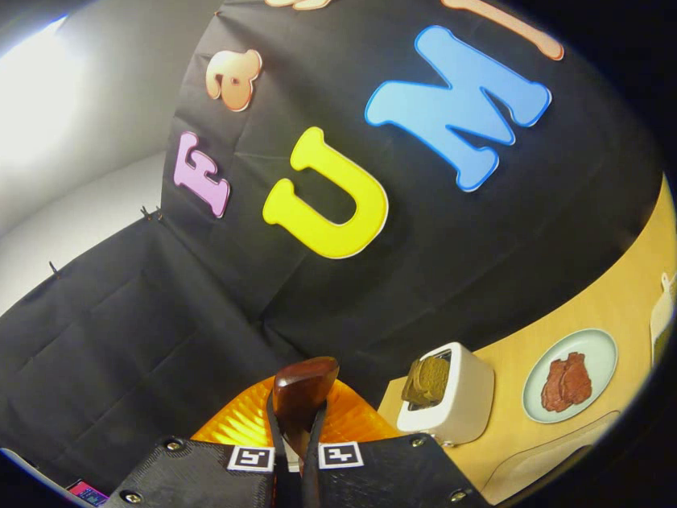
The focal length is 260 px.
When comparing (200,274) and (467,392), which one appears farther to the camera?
(200,274)

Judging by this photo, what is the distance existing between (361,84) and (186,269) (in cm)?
100.2

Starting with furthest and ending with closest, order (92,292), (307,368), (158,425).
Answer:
(92,292)
(158,425)
(307,368)

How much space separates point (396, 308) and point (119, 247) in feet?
4.185

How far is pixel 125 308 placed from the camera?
83.7 cm

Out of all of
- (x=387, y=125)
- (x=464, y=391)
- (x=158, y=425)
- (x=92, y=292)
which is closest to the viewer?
(x=464, y=391)

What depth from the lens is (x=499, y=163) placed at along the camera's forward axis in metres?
0.429

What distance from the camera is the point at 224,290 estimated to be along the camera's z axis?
976 mm

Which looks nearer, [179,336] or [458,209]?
[458,209]

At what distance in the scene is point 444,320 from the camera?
642mm

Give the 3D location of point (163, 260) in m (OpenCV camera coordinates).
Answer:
(-0.774, 0.025, 0.966)

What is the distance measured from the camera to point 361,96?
48.2cm

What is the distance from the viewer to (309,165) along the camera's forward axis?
24.28 inches

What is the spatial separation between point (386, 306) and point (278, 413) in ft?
2.101

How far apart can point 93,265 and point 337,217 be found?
3.910 feet

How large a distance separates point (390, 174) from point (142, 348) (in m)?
1.149

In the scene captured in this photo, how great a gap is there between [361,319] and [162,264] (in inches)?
34.86

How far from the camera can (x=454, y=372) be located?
16.27 inches

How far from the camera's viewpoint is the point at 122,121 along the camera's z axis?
1204 mm

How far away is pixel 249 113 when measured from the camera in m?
0.609

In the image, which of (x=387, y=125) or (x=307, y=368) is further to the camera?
(x=387, y=125)

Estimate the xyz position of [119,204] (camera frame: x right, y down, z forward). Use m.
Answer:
(-1.756, -0.498, 1.537)

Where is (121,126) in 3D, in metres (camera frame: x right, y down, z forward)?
(-1.579, -1.167, 1.230)
